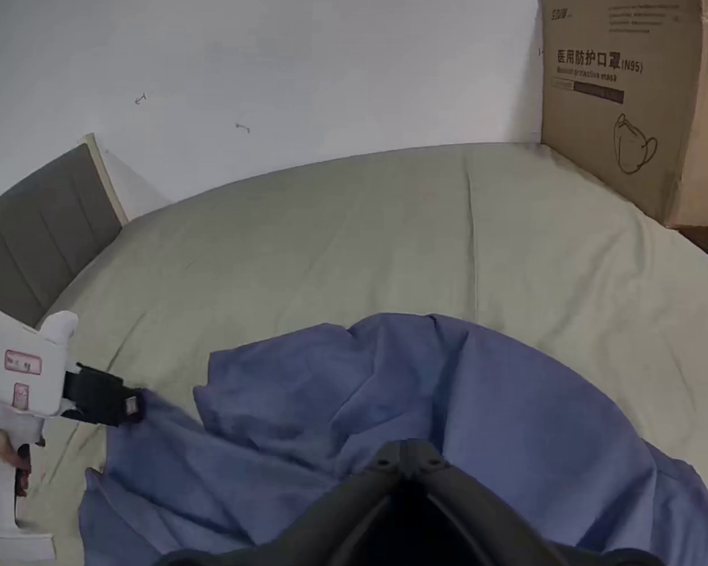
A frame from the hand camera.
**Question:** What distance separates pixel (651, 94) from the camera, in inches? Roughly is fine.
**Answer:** about 14 inches

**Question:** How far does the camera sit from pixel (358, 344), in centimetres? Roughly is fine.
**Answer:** about 29 centimetres

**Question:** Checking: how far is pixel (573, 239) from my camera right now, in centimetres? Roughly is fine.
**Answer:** about 39 centimetres

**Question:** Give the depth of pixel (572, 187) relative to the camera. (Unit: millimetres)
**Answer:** about 540 millimetres

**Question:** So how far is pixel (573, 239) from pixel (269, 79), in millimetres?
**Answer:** about 888 millimetres

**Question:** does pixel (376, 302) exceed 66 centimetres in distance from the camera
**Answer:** no

